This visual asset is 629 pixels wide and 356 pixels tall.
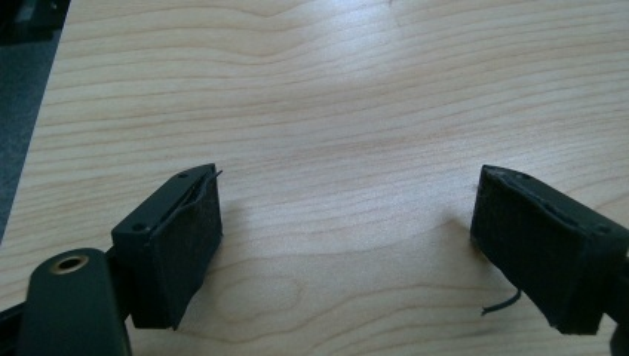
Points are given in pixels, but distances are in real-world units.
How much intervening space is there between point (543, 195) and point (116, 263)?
10.1cm

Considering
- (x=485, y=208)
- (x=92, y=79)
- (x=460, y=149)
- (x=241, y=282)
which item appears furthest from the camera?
(x=92, y=79)

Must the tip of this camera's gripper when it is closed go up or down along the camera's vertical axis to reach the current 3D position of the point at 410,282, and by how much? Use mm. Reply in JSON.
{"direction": "down", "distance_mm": 34}

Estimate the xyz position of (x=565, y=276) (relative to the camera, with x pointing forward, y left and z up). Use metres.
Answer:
(0.068, -0.054, -0.021)

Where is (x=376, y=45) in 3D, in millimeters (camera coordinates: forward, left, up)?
(172, -34, 71)

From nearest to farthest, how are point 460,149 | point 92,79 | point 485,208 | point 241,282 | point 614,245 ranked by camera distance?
point 614,245 < point 485,208 < point 241,282 < point 460,149 < point 92,79

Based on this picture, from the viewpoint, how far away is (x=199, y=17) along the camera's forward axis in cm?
18.4

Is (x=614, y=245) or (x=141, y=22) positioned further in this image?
(x=141, y=22)

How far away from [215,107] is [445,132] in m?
0.111

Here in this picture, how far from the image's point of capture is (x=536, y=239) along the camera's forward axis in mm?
76

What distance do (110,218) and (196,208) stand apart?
0.072m

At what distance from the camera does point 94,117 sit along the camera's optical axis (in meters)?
0.157

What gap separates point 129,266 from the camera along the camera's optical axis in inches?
2.69

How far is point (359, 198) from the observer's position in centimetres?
13.8

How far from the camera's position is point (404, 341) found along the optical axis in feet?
0.380

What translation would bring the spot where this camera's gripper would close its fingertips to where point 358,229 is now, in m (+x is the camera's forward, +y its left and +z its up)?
(0.020, -0.008, -0.015)

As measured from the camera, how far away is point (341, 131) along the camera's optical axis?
0.151 meters

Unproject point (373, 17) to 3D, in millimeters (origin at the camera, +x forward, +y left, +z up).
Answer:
(180, -34, 91)

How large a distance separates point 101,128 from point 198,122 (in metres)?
0.047

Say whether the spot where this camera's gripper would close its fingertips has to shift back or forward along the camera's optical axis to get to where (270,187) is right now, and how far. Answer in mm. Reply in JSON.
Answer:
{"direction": "forward", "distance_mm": 28}

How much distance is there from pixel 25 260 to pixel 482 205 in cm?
17.1

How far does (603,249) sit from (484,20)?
15.9 centimetres

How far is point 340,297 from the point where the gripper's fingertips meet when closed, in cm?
4.0

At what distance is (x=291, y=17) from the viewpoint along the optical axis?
0.182m

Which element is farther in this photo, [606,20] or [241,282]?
[606,20]

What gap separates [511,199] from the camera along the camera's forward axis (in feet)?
0.276

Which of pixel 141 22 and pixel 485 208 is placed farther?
pixel 141 22
